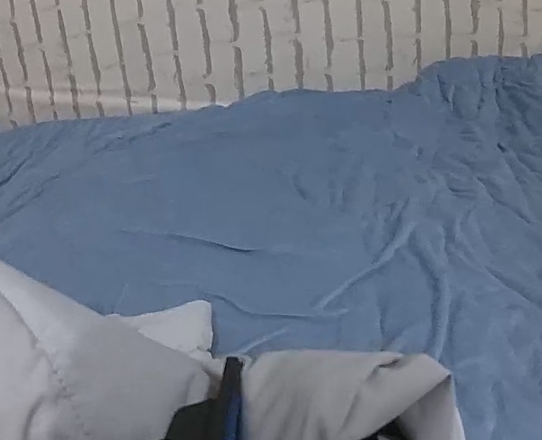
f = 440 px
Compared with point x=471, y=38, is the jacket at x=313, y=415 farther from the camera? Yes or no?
No.
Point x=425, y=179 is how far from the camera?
72.3 centimeters.
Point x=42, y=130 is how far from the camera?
115.0 centimeters.
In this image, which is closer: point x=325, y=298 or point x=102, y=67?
Point x=325, y=298.
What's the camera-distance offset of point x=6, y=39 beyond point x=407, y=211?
48.2 centimeters.
